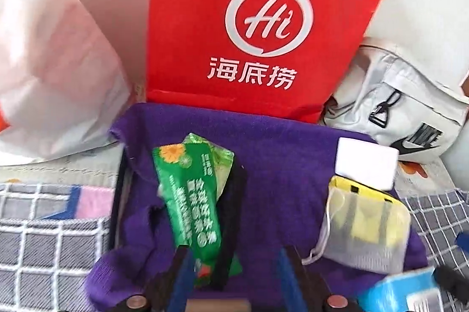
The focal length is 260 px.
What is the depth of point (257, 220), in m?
0.260
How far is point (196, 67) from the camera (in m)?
0.247
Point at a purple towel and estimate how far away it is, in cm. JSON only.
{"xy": [274, 164], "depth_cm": 30.7}
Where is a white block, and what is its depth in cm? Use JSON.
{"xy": [368, 162], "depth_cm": 28.1}
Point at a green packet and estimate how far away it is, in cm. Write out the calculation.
Location: (190, 198)
Edge pixels: (181, 143), (201, 285)
Size in pixels = √((201 - 181)² + (285 - 143)²) = 143 px
Actual size ≈ 12.3 cm
Distance from the camera = focal length · actual size / size in pixels = 260 · 12.3 / 143 = 22.4 cm
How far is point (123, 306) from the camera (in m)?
0.072
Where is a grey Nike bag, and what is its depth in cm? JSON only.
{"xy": [410, 113], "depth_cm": 31.8}
